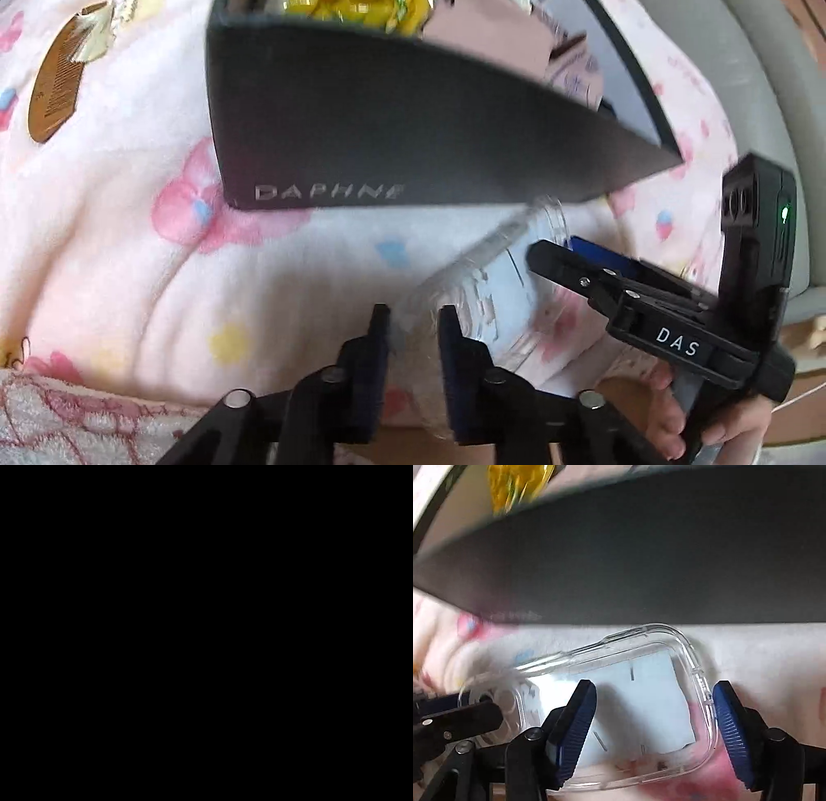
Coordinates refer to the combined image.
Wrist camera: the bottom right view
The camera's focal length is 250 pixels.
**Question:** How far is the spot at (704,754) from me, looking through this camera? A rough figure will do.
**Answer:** 115 mm

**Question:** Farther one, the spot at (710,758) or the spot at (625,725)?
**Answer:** The spot at (625,725)

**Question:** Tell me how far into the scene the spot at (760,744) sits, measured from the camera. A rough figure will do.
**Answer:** 70 mm

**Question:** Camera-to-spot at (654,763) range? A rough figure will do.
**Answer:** 124 mm

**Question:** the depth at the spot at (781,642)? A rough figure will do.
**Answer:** 115 mm

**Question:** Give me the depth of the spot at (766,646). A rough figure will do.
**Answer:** 118 mm

